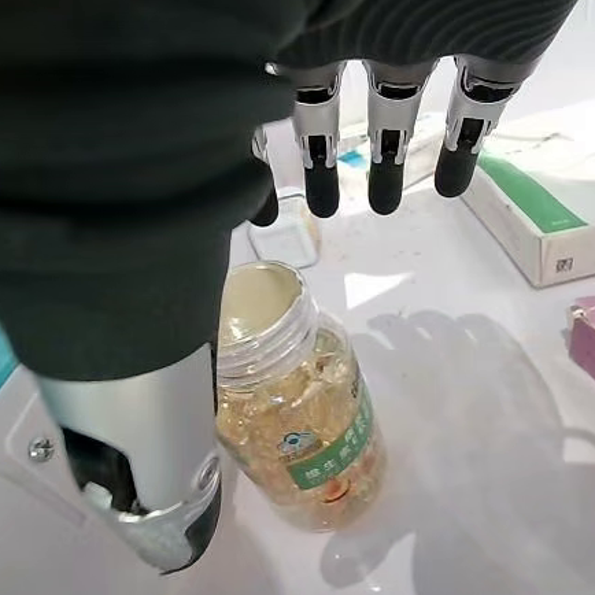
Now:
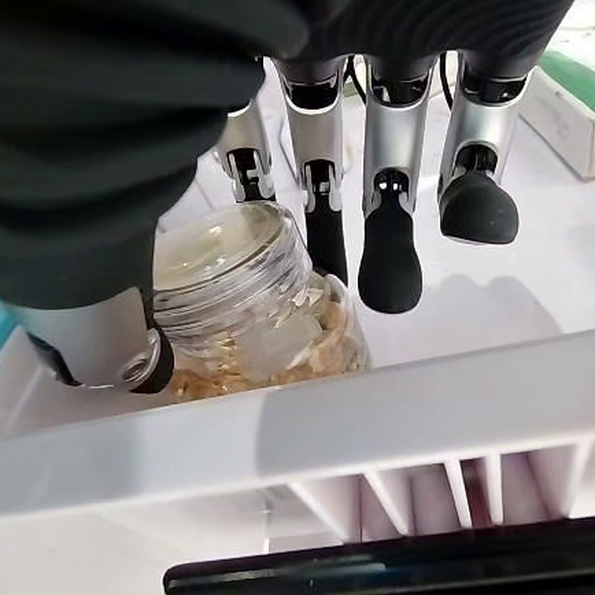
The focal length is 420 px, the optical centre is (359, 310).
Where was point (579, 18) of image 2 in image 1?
[530, 129]
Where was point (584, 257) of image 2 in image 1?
[537, 371]
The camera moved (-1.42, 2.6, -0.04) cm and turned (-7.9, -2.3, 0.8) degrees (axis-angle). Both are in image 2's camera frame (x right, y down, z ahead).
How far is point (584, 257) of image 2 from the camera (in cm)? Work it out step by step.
Match in image 1: (537, 371)
Lens distortion: small
Without the rotation = (537, 371) rotated by (7.9, 2.3, -0.8) degrees = (556, 311)
Shift in y = 311 - 257 = 54 px
Pixels from centre = 311 - 310 = 1 px
Depth = (focal length * move down - pixels from centre * move ahead) / shift = (420 * 2.6 - 1 * (-0.04)) / 54 = (1092 - (-0.04)) / 54 = 1092.04 / 54 = 20.2 cm
